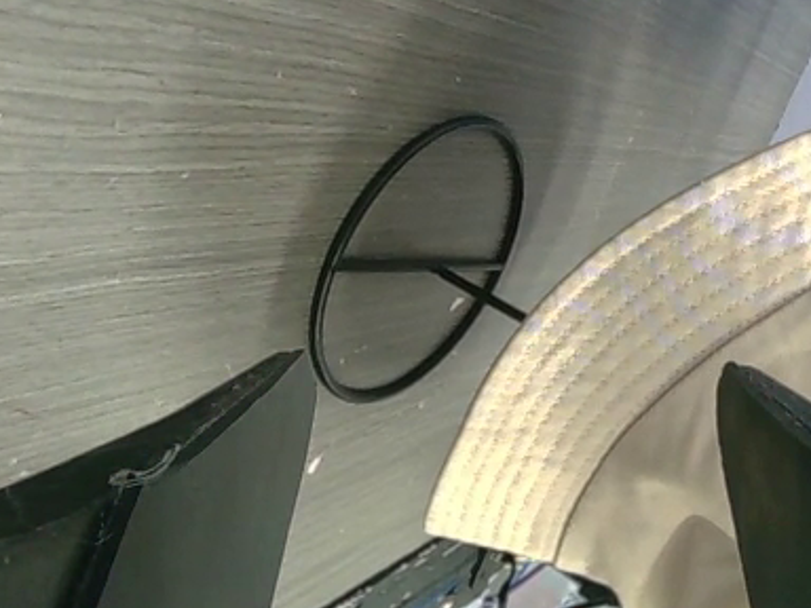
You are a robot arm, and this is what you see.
Prompt: Which way should the camera turn, right or left, for the beige hat at column 581, row 469 to still be visible after whatever is at the centre of the current view has left the frame?
Response: Right.

Prompt: Is a small leftward camera yaw a good way to centre the beige hat at column 581, row 469?
Response: No.

